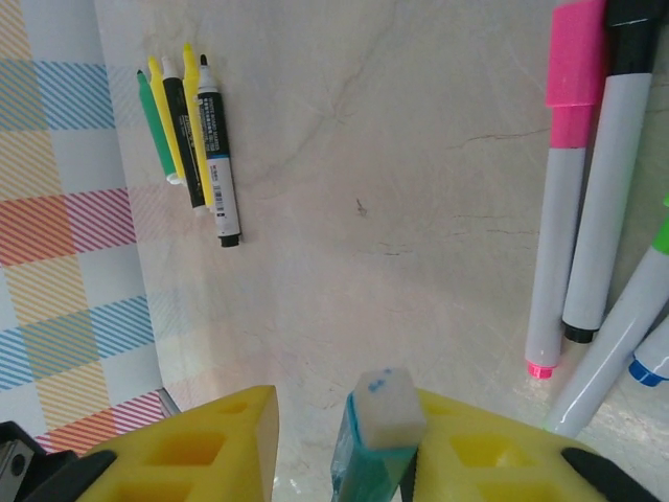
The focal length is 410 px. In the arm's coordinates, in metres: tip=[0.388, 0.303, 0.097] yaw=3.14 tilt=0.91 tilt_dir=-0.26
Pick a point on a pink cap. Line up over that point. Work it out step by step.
Pink cap: pixel (577, 58)
Spot straight below the gripper: (519, 314)
Error right in the picture ≈ 0.015 m
Error up in the picture ≈ 0.078 m
Picture right, in the arm's axes = (cos(yaw), sin(yaw)) = (cos(3.14), sin(3.14)) = (-1.000, 0.002)
Picture up, in the arm's axes = (-sin(yaw), cos(yaw)) = (-0.002, -1.000)
Move = error right · picture right + error up · picture up = 0.015 · (-1.000, 0.002) + 0.078 · (-0.002, -1.000) = (-0.015, -0.078) m
Goal = tip + move = (0.388, 0.303) + (-0.015, -0.078) = (0.373, 0.225) m
Length of the move = √((-0.015)² + (-0.078)²) = 0.079 m
Lined up to begin with (within 0.02 m)? 0.079 ≥ 0.02, so no
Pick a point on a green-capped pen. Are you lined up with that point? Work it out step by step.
Green-capped pen: pixel (147, 99)
Spot straight below the gripper: (519, 314)
Error right in the picture ≈ -0.351 m
Error up in the picture ≈ 0.102 m
Picture right, in the arm's axes = (cos(yaw), sin(yaw)) = (cos(3.14), sin(3.14)) = (-1.000, 0.002)
Picture up, in the arm's axes = (-sin(yaw), cos(yaw)) = (-0.002, -1.000)
Move = error right · picture right + error up · picture up = -0.351 · (-1.000, 0.002) + 0.102 · (-0.002, -1.000) = (0.351, -0.103) m
Goal = tip + move = (0.388, 0.303) + (0.351, -0.103) = (0.739, 0.200) m
Length of the move = √(0.351² + (-0.103)²) = 0.366 m
Lined up (within 0.02 m)? 0.366 ≥ 0.02, so no
